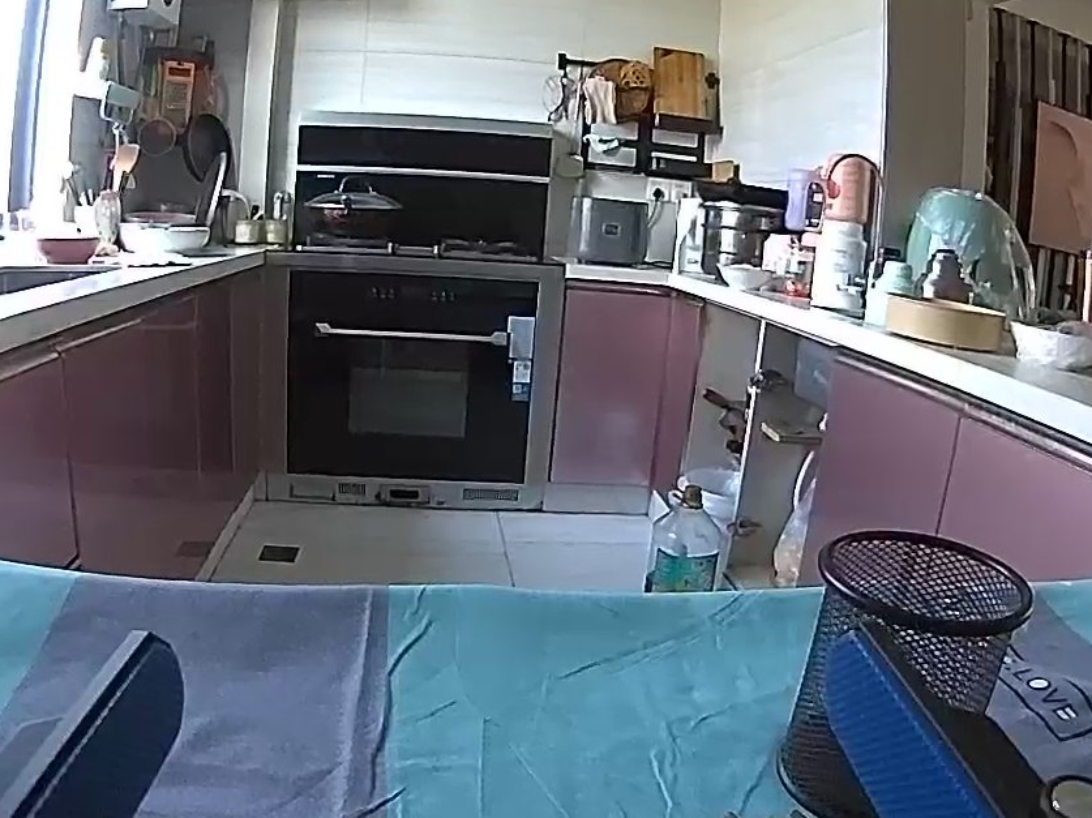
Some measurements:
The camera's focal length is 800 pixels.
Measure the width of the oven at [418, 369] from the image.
2.6 ft
